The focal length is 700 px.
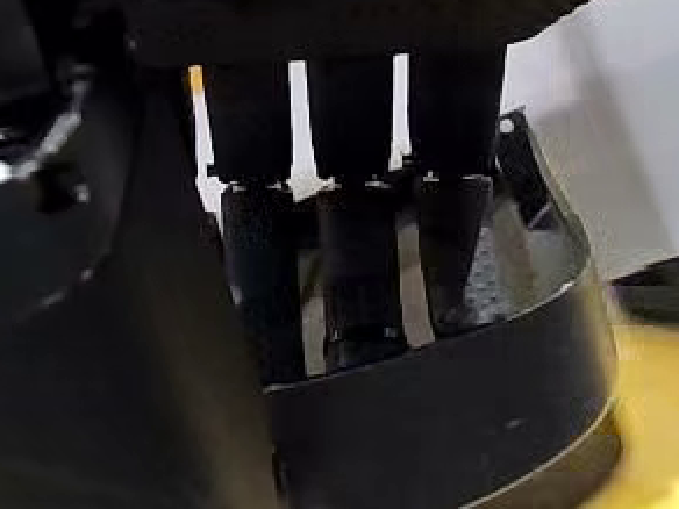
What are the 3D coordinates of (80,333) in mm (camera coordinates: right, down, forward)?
(-24, 7, 62)

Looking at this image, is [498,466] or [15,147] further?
[498,466]

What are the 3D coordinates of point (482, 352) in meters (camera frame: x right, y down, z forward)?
(0.022, 0.015, 0.112)

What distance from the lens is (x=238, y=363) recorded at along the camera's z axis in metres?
0.081

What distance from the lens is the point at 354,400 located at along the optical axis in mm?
109

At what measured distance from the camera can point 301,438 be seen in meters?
0.110

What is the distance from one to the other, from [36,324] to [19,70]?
22 mm

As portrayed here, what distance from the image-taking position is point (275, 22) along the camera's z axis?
2.55 inches

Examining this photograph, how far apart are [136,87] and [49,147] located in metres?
0.011

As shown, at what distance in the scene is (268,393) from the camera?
0.350 feet

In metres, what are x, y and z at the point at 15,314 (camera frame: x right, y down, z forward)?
(-0.028, 0.005, 0.058)

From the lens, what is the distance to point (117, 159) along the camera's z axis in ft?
0.199

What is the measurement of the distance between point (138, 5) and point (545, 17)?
37 millimetres

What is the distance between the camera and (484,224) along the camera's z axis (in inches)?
5.38

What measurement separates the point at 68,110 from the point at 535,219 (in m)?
0.098

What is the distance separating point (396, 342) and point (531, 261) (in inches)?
1.15

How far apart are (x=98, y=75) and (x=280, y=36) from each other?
19 mm

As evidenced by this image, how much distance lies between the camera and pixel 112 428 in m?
0.067

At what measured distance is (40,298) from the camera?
0.192 feet
